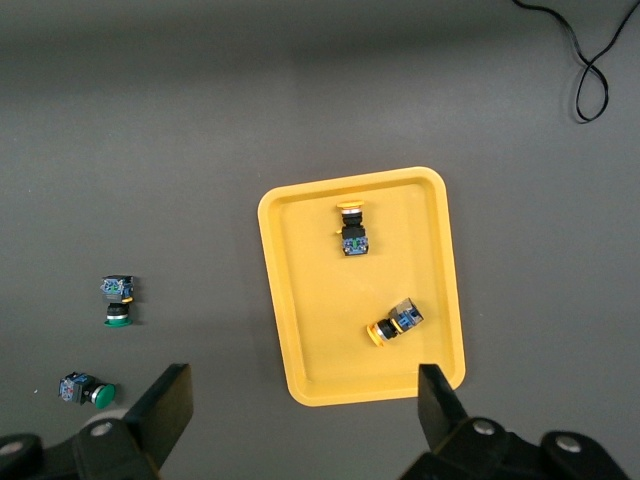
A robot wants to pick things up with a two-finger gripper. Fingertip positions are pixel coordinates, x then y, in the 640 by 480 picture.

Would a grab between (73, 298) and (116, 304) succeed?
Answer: No

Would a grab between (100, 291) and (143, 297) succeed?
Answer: Yes

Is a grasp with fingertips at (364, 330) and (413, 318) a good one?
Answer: No

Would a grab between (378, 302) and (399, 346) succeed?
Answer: Yes

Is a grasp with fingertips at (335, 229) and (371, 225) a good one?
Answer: Yes

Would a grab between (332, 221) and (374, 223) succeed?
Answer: Yes

